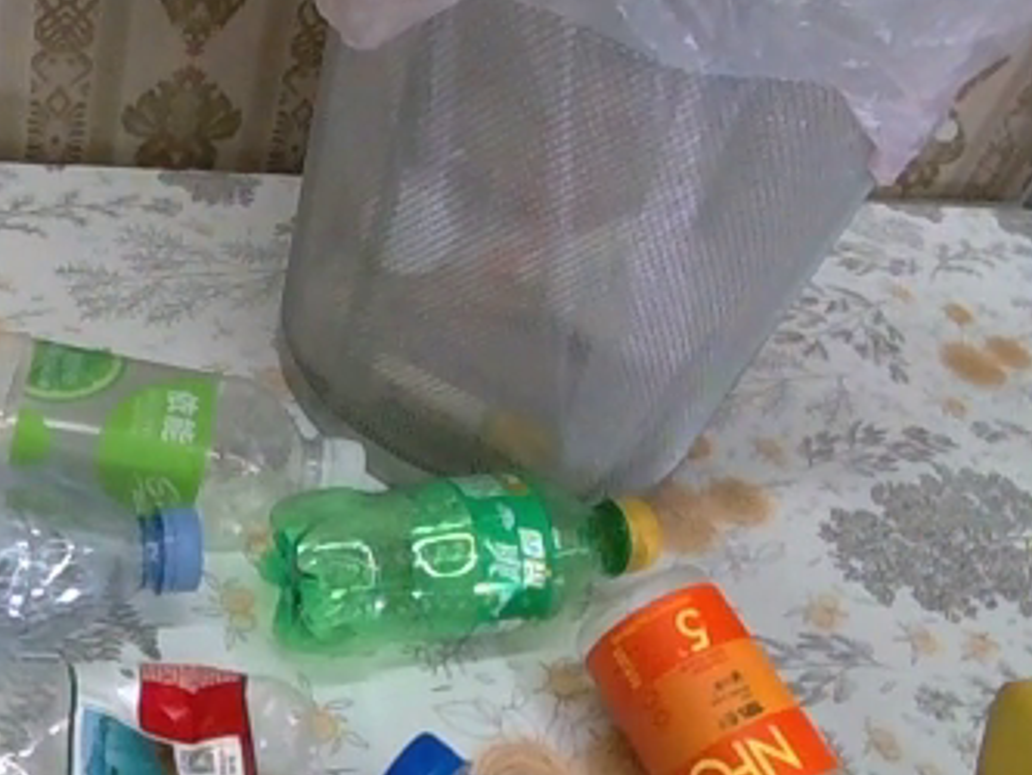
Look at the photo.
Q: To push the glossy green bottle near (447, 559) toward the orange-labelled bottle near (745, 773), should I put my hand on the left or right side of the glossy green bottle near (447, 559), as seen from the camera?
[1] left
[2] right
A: 1
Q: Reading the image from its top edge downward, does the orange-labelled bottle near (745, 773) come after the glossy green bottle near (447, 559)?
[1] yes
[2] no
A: 1
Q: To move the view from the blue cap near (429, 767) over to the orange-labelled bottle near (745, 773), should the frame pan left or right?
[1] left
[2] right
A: 2
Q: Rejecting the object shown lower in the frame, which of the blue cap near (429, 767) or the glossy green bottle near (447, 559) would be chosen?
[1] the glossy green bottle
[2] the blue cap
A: 1
